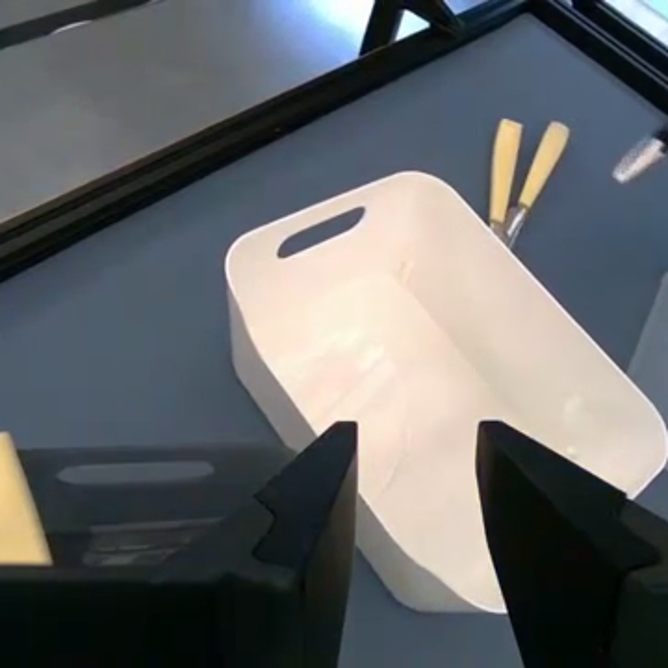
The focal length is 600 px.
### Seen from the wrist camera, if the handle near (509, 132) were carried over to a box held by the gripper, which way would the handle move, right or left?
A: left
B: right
A

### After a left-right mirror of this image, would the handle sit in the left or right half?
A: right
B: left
B

